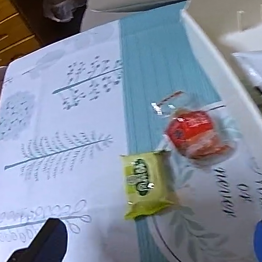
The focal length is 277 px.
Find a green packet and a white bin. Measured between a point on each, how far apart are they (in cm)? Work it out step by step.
Green packet: at (148, 190), depth ≈ 26.5 cm
White bin: at (254, 124), depth ≈ 21.0 cm
Offset in the image plane ≈ 10.5 cm
Depth offset = 26.5 − 21.0 = 5.5 cm
Distance = √(offset in the image plane² + depth offset²) = √(10.5² + 5.5²) = 11.9 cm
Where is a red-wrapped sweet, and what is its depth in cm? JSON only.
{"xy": [195, 133], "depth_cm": 26.2}
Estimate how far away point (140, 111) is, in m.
0.324
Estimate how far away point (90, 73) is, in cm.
37.0
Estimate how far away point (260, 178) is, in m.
0.262
